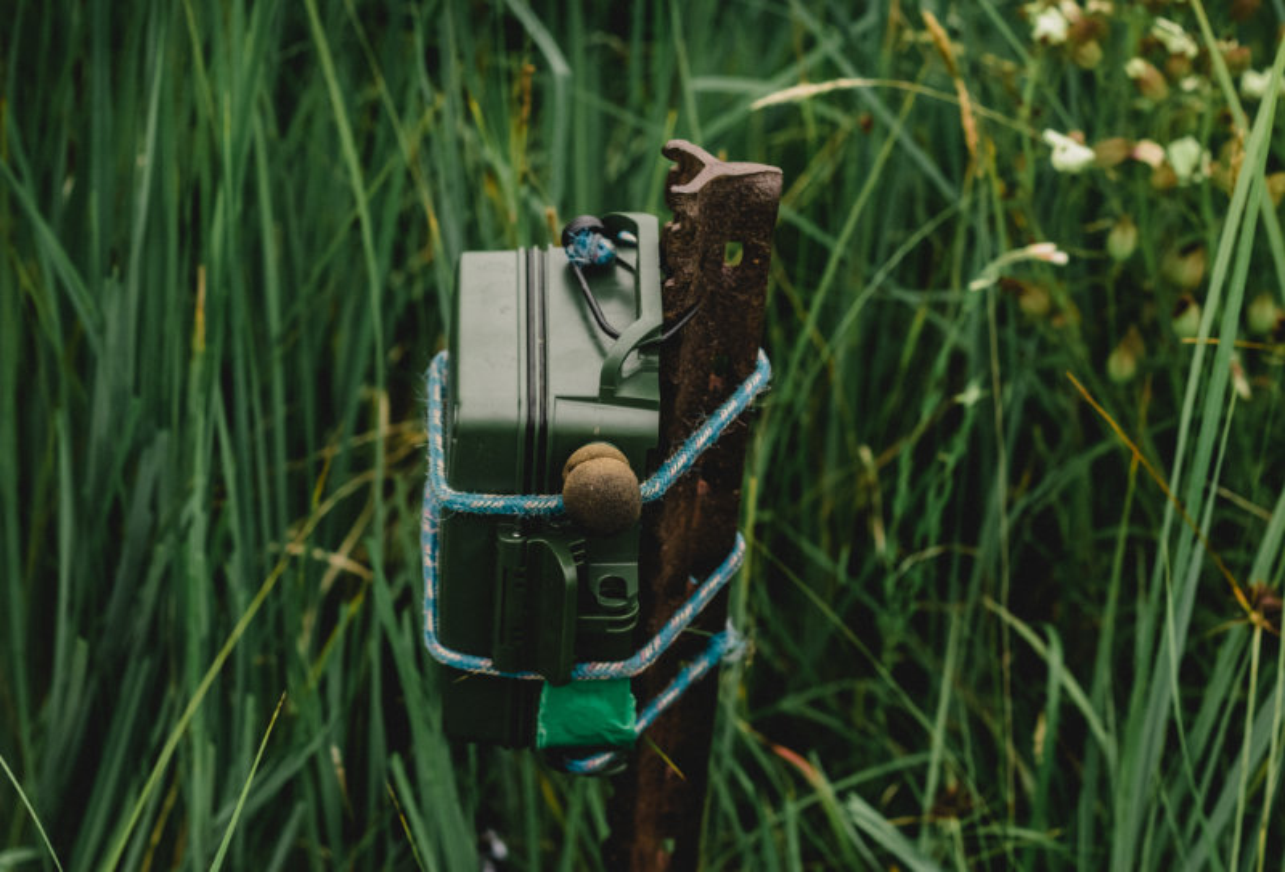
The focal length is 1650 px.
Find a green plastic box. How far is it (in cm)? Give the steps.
Location: (526, 450)
Opposite edges: (526, 744), (559, 248)
Apparent span = √((559 - 526)² + (744 - 248)²) = 497 px
Actual span ≈ 19.0 cm
Distance = focal length · actual span / apparent span = 1650 · 19.0 / 497 = 63.1 cm
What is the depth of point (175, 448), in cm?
87.1
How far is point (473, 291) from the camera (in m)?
0.64
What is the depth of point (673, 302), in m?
0.64
